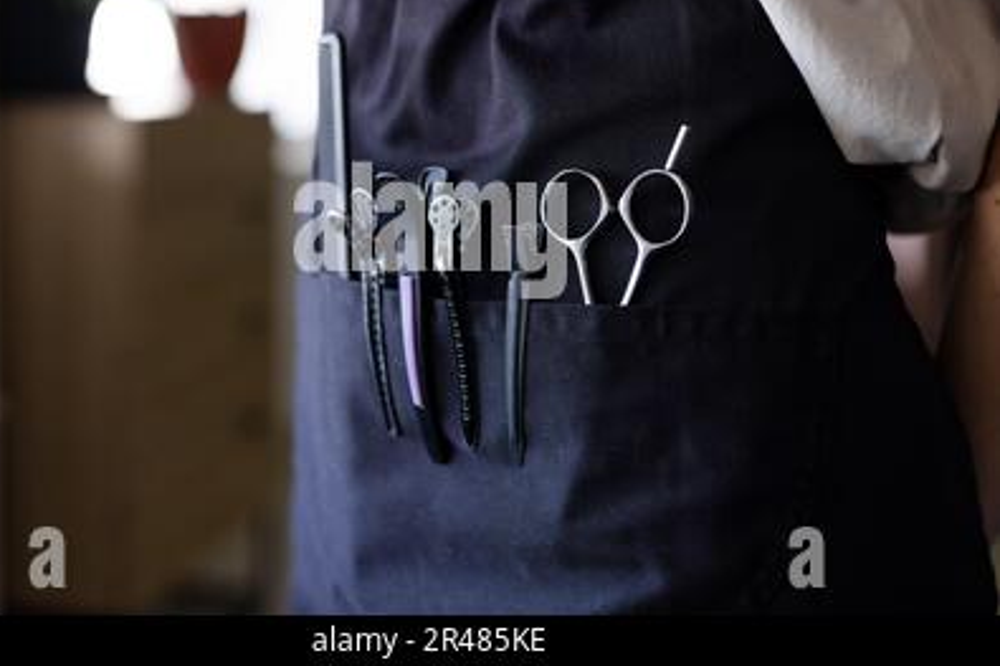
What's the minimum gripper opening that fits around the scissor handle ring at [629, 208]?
1.2 inches.
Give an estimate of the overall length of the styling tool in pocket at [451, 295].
4.9 inches.
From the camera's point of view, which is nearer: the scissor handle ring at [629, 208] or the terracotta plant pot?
The scissor handle ring.
